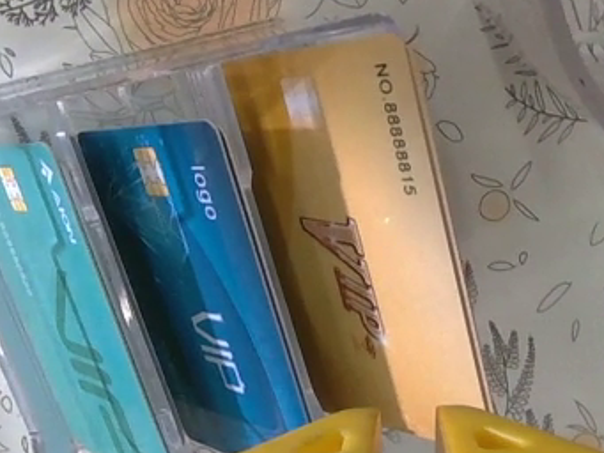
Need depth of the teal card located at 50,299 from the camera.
177 mm
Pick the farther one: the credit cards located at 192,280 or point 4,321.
point 4,321
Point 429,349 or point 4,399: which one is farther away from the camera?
point 4,399
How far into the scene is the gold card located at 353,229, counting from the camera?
142 mm
